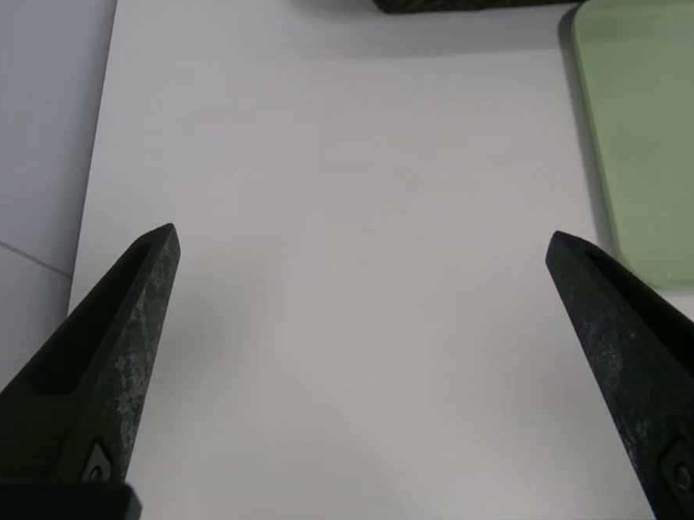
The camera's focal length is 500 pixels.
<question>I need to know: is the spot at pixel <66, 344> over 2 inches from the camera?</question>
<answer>Yes</answer>
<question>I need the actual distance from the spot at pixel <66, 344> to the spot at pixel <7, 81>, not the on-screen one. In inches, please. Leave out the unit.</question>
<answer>13.4</answer>
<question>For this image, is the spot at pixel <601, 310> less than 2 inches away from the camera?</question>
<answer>No</answer>
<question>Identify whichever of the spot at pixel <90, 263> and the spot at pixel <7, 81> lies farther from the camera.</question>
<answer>spot at pixel <90, 263></answer>
